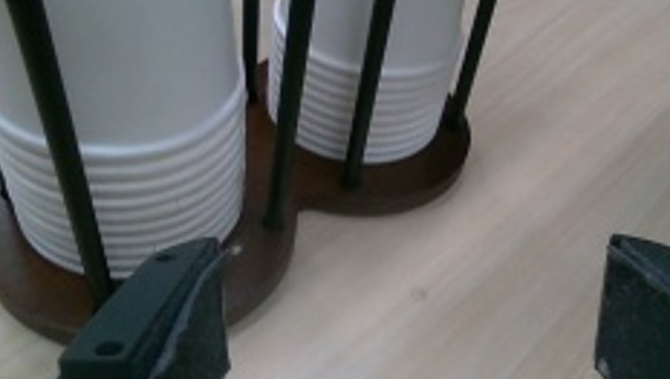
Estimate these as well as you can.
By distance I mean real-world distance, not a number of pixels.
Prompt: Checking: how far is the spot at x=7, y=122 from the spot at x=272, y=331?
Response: Approximately 99 mm

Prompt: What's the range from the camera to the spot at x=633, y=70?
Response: Approximately 369 mm

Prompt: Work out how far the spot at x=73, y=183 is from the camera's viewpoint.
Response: Approximately 150 mm

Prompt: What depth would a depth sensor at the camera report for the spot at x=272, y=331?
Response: Approximately 205 mm

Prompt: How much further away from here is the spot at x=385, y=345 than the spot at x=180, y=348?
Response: Approximately 127 mm

